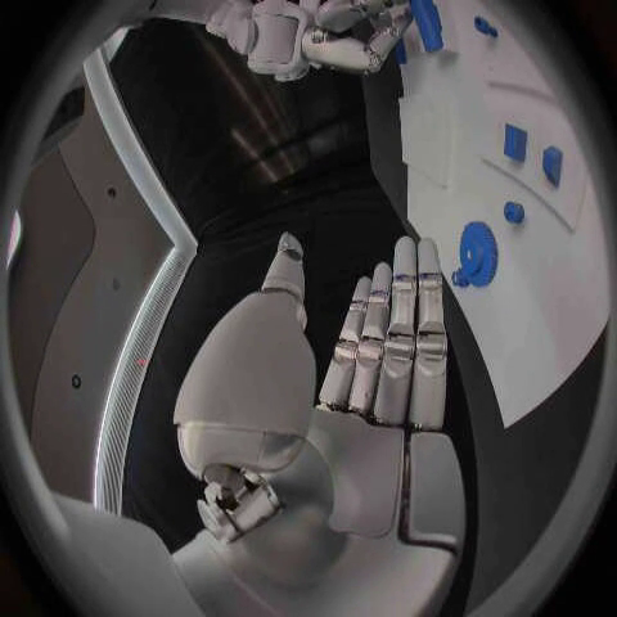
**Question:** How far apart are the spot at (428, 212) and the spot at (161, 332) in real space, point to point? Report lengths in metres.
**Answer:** It's about 1.698 m.

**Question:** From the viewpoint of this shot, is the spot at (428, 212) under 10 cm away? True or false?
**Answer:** false

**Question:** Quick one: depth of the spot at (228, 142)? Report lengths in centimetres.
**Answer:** It's 94.9 cm away.

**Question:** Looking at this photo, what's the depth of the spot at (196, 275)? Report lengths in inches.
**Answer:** Close to 50.9 in.

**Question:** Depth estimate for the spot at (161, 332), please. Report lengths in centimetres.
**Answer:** 111.2 cm.

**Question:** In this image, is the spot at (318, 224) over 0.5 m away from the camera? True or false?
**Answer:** true

